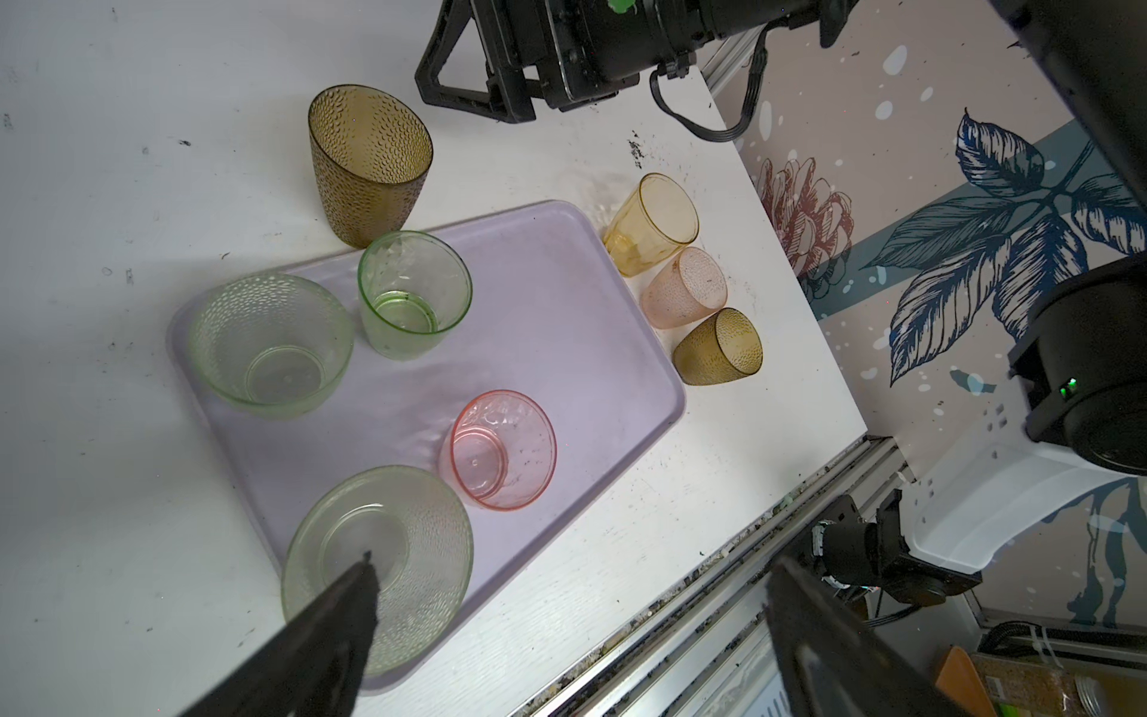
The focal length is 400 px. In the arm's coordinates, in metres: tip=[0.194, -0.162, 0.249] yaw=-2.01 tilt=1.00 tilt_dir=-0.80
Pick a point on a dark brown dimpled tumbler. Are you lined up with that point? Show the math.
Dark brown dimpled tumbler: pixel (372, 150)
Going straight down, the gripper lands at: (435, 568)
Gap right in the image ≈ -0.077 m
Gap up in the image ≈ 0.281 m
Image right, in the arm's axes = (cos(yaw), sin(yaw)) = (cos(-2.01), sin(-2.01)) = (-0.425, -0.905)
Image up, in the arm's axes = (-sin(yaw), cos(yaw)) = (0.905, -0.425)
Move = gap right × image right + gap up × image up = -0.077 × (-0.425, -0.905) + 0.281 × (0.905, -0.425) = (0.287, -0.050) m
New position = tip + move = (0.194, -0.162) + (0.287, -0.050) = (0.481, -0.212) m
Length of the move = √(0.287² + (-0.050)²) = 0.291 m
Lined up (within 0.02 m)? 0.291 ≥ 0.02, so no
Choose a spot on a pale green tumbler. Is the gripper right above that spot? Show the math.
Pale green tumbler: pixel (416, 290)
Going straight down, the gripper lands at: (435, 568)
Gap right in the image ≈ -0.022 m
Gap up in the image ≈ 0.195 m
Image right, in the arm's axes = (cos(yaw), sin(yaw)) = (cos(-2.01), sin(-2.01)) = (-0.425, -0.905)
Image up, in the arm's axes = (-sin(yaw), cos(yaw)) = (0.905, -0.425)
Move = gap right × image right + gap up × image up = -0.022 × (-0.425, -0.905) + 0.195 × (0.905, -0.425) = (0.186, -0.063) m
New position = tip + move = (0.194, -0.162) + (0.186, -0.063) = (0.380, -0.225) m
Length of the move = √(0.186² + (-0.063)²) = 0.196 m
Lined up (within 0.02 m)? 0.196 ≥ 0.02, so no
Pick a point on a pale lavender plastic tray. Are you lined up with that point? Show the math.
Pale lavender plastic tray: pixel (555, 337)
Going straight down, the gripper lands at: (435, 568)
Gap right in the image ≈ 0.116 m
Gap up in the image ≈ 0.193 m
Image right, in the arm's axes = (cos(yaw), sin(yaw)) = (cos(-2.01), sin(-2.01)) = (-0.425, -0.905)
Image up, in the arm's axes = (-sin(yaw), cos(yaw)) = (0.905, -0.425)
Move = gap right × image right + gap up × image up = 0.116 × (-0.425, -0.905) + 0.193 × (0.905, -0.425) = (0.125, -0.187) m
New position = tip + move = (0.194, -0.162) + (0.125, -0.187) = (0.319, -0.349) m
Length of the move = √(0.125² + (-0.187)²) = 0.225 m
Lined up (within 0.02 m)? 0.225 ≥ 0.02, so no
